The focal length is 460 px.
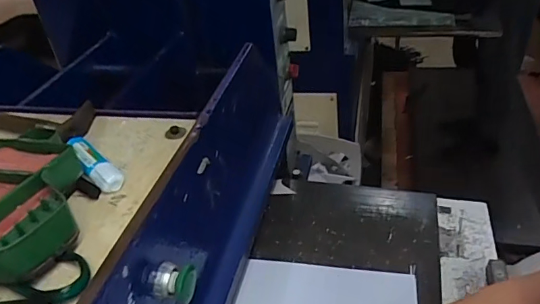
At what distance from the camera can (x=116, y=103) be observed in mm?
781

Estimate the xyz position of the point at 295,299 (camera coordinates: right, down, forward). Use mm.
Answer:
(41, 236, 736)

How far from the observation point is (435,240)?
777 mm

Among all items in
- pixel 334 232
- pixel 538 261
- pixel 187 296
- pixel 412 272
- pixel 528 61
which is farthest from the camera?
pixel 528 61

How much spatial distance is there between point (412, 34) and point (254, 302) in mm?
1134

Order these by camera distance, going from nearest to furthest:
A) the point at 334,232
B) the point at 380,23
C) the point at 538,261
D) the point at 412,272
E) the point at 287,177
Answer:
the point at 412,272 → the point at 334,232 → the point at 287,177 → the point at 380,23 → the point at 538,261

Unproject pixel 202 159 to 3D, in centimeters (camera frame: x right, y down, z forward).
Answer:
(-7.3, 0.8, 50.3)

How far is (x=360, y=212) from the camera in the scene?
0.83 meters

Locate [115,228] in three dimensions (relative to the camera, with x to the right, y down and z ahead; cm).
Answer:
(-13.5, 6.6, 40.0)

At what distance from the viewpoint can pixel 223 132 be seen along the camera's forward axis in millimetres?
547

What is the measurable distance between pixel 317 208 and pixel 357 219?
0.07m

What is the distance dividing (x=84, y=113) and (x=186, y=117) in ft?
0.38

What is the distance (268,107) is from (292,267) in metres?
0.28

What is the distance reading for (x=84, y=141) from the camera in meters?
0.48

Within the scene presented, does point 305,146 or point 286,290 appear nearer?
point 286,290

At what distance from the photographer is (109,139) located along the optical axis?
51.5cm

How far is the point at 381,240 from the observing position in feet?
2.56

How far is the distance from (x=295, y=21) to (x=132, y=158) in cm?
97.8

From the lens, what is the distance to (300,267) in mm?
736

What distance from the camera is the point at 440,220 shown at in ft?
2.76

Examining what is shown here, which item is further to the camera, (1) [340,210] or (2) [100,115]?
(1) [340,210]

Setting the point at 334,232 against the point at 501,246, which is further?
the point at 501,246

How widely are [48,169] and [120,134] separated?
126 mm
